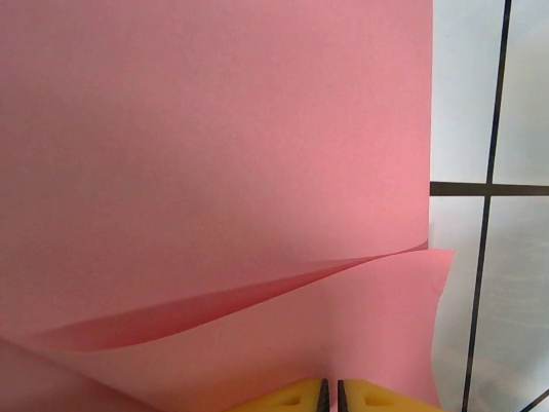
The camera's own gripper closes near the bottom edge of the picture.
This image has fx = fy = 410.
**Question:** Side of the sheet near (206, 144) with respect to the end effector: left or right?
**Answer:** Left, that's it.

